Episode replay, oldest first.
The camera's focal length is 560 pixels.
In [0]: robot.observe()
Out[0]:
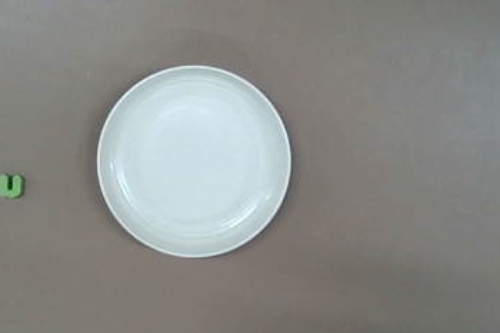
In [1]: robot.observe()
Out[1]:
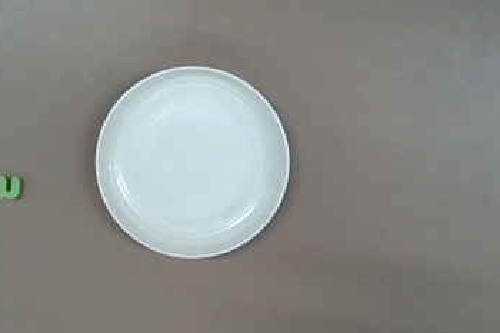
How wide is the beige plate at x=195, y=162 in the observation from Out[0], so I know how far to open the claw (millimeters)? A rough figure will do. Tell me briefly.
In reality, the beige plate at x=195, y=162 in the observation from Out[0] is 202 mm wide.
